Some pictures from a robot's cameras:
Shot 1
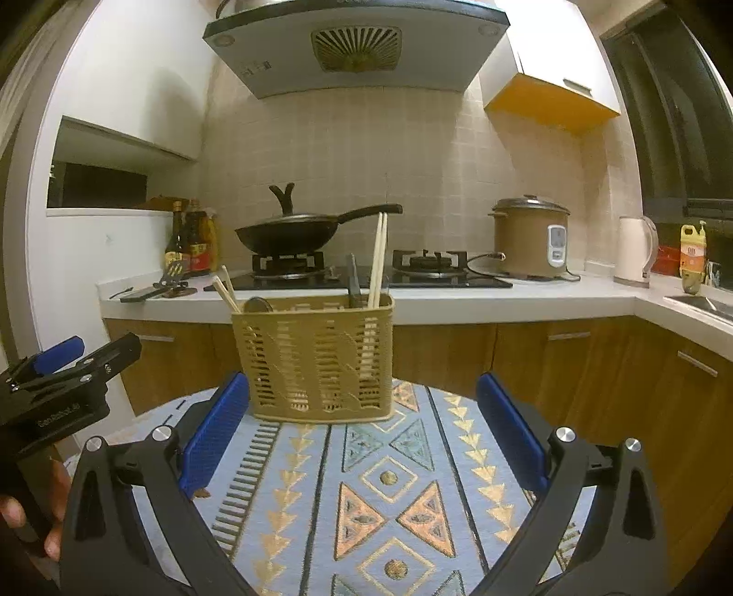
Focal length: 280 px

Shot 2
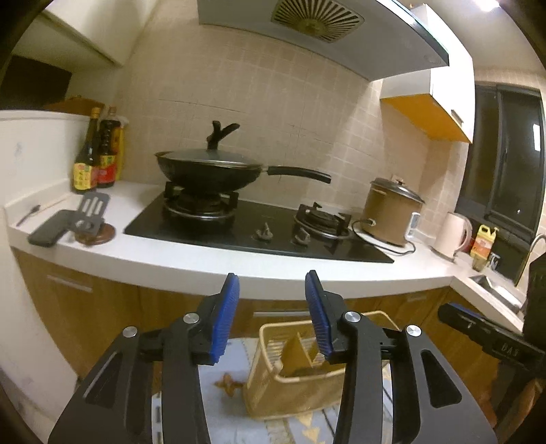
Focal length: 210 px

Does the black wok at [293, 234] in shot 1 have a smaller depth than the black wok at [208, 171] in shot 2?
No.
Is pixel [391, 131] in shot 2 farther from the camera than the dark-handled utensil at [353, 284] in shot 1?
Yes.
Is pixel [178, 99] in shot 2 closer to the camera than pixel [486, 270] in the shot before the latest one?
Yes.
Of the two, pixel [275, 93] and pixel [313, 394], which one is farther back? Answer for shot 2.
pixel [275, 93]
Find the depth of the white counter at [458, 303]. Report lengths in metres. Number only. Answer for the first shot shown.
0.495
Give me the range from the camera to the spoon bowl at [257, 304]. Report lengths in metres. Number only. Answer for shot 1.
0.289
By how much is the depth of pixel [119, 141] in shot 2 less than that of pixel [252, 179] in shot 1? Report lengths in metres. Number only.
0.409
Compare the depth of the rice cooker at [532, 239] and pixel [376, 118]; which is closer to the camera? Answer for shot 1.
rice cooker at [532, 239]
